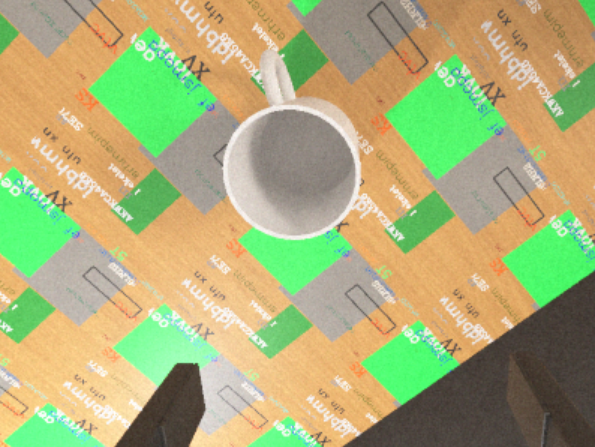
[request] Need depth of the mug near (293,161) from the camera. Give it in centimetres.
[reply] I'd estimate 39.7cm.
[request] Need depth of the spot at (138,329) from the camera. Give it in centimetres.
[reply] I'd estimate 47.3cm.
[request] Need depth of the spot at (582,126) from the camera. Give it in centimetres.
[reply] I'd estimate 36.0cm.
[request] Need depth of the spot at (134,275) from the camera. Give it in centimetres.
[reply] I'd estimate 45.5cm.
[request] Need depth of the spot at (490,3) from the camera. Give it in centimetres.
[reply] I'd estimate 34.1cm.
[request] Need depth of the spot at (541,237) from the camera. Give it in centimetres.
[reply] I'd estimate 39.5cm.
